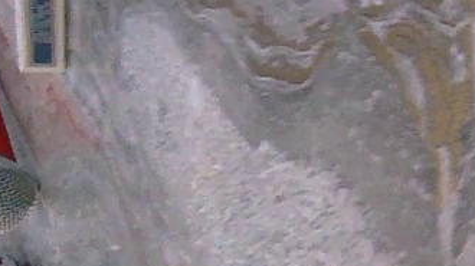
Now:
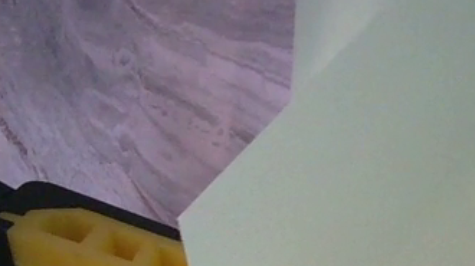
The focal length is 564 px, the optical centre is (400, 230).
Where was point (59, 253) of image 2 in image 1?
out of view
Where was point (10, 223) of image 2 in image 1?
out of view
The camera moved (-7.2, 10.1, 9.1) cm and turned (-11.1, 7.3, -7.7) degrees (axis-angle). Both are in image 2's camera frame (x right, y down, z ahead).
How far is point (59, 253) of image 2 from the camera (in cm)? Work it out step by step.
Match in image 1: out of view, so can't triangulate
Depth ~ 12.1 cm
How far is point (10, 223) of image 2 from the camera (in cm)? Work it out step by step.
Match in image 1: out of view, so can't triangulate
Depth ~ 12.0 cm
